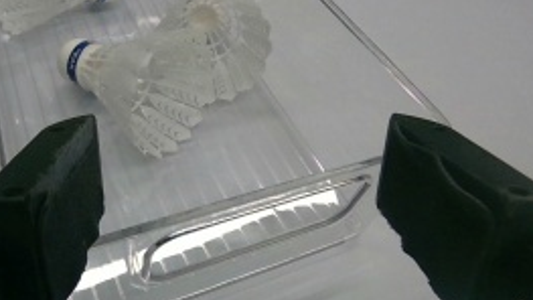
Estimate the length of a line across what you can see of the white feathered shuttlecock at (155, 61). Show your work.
True size ≈ 5.0 cm
Opposite edges: (108, 110), (181, 35)
Apparent size = √((181 - 108)² + (110 - 35)²) = 105 px
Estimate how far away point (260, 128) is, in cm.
25.8
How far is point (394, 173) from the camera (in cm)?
9.5
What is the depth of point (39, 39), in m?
0.28
